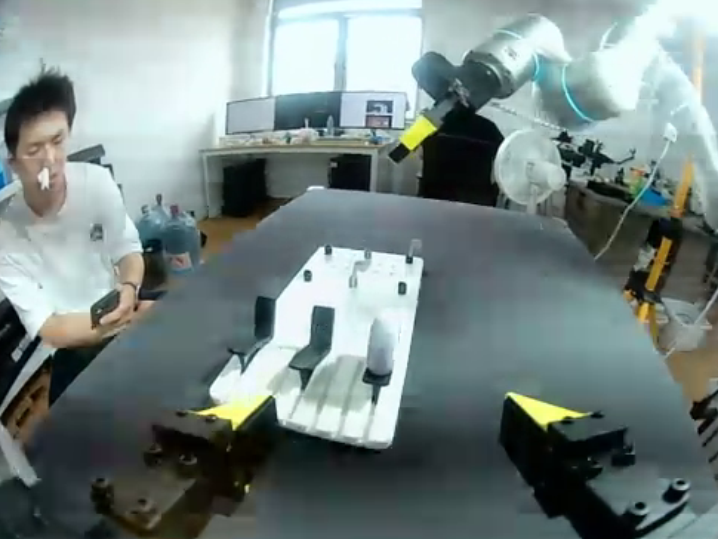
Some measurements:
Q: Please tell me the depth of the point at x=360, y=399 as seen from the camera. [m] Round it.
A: Approx. 0.23 m.
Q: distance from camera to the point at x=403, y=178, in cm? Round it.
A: Approx. 279 cm.
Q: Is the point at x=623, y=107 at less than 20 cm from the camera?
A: No.
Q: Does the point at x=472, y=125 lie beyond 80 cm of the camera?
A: Yes.
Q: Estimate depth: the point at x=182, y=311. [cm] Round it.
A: Approx. 34 cm.
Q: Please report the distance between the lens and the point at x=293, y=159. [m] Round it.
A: Approx. 3.01 m.
